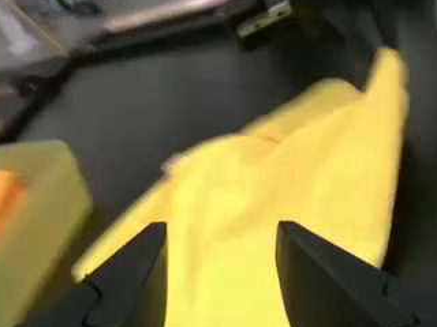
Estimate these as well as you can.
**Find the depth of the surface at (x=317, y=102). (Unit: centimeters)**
39.4 cm.

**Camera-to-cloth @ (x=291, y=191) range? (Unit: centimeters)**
32.5 cm.

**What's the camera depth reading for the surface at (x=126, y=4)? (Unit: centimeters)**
373.3 cm.

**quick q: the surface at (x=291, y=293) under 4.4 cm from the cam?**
No.

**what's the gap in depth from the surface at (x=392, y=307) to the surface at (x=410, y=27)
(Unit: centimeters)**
40.6 cm.

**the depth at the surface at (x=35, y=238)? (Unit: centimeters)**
35.5 cm.

